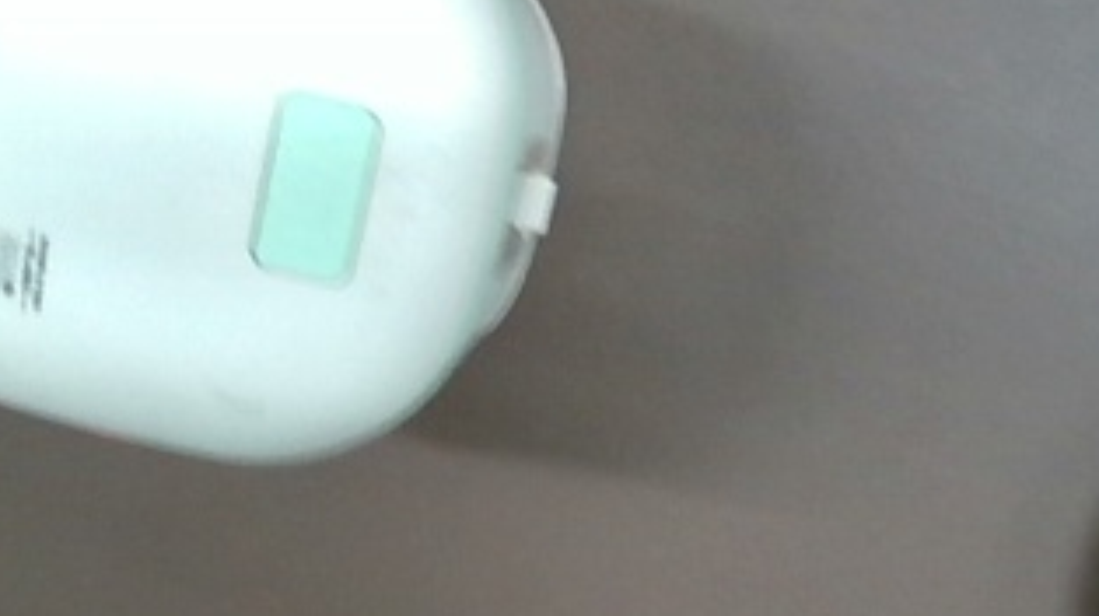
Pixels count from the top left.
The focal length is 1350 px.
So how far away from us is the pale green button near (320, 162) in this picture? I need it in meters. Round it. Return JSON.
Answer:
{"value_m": 0.33}
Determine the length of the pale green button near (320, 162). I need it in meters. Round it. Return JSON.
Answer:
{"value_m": 0.04}
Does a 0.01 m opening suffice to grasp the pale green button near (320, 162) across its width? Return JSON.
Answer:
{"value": false}
